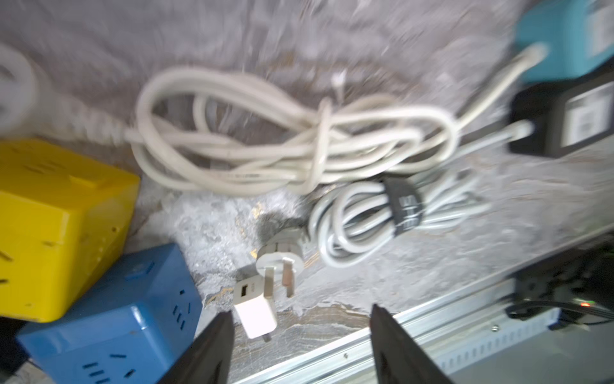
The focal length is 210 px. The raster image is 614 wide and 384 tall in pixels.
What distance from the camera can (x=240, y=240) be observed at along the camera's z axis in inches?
6.72

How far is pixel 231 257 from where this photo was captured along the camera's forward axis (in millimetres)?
174

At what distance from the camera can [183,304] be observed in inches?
5.82

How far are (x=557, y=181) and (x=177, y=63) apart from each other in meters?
0.344

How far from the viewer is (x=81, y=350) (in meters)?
0.109

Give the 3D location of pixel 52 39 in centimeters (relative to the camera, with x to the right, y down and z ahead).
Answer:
(-13.2, -7.8, 11.4)

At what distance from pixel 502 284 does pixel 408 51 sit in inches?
10.52

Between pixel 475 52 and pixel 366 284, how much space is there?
19.7 centimetres

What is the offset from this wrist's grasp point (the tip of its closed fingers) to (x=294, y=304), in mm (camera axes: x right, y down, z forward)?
(-7, 44, 106)

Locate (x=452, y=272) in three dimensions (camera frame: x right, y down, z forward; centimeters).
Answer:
(16.0, 7.6, 22.8)

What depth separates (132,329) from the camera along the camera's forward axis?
11.0cm

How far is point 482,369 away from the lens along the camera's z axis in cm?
29.2

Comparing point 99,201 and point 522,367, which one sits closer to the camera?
point 99,201

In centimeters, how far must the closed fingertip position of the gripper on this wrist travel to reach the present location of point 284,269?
5.2

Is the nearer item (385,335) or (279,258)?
(385,335)

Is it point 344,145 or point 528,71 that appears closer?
point 344,145

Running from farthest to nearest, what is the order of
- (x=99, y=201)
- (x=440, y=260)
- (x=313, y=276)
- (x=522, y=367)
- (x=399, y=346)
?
(x=522, y=367) > (x=440, y=260) > (x=313, y=276) > (x=99, y=201) > (x=399, y=346)

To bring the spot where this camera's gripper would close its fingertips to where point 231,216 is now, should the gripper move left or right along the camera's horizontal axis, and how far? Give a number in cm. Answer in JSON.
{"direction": "left", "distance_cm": 5.3}

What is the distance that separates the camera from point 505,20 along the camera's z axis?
0.155m

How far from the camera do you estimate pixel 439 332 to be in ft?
0.831

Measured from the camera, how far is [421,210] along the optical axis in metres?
0.146

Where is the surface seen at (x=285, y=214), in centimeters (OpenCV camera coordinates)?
(-1.3, 1.4, 17.1)

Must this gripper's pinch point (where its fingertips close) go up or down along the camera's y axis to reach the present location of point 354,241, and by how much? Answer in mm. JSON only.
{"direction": "up", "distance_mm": 21}

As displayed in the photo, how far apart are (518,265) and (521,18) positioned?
231mm

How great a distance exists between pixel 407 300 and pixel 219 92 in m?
0.249

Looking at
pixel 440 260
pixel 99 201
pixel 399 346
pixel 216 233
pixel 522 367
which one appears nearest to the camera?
pixel 399 346

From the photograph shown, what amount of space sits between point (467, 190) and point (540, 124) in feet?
0.263
